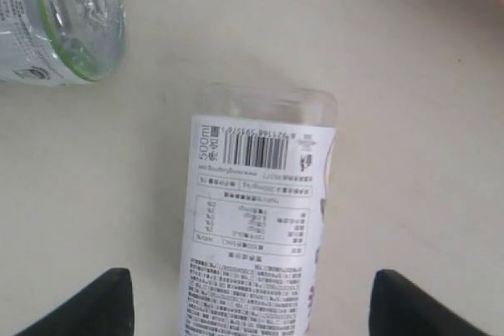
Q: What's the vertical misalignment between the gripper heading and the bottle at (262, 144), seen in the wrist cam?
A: Up 1.3 in
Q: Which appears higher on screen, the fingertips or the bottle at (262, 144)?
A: The bottle at (262, 144)
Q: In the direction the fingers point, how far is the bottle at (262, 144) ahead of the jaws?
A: 2.0 in
